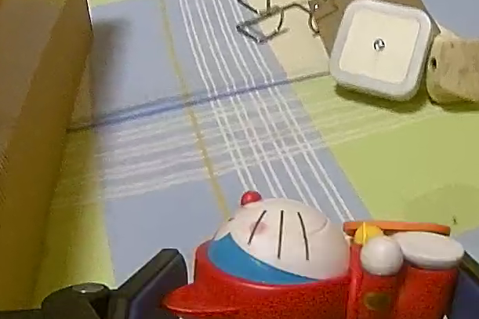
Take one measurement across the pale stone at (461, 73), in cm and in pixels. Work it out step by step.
Actual size ≈ 4.7 cm
Endpoints: (461, 105), (463, 37)
Apparent size = √((463 − 461)² + (105 − 37)²) = 68 px
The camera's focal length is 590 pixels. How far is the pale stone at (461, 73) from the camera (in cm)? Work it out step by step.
Depth = focal length × actual size / apparent size = 590 × 4.7 / 68 = 40.8 cm
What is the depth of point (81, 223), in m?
0.321
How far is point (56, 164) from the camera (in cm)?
34.9
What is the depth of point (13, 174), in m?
0.271
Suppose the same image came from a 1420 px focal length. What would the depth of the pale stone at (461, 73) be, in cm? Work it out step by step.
Depth = focal length × actual size / apparent size = 1420 × 4.7 / 68 = 98.1 cm
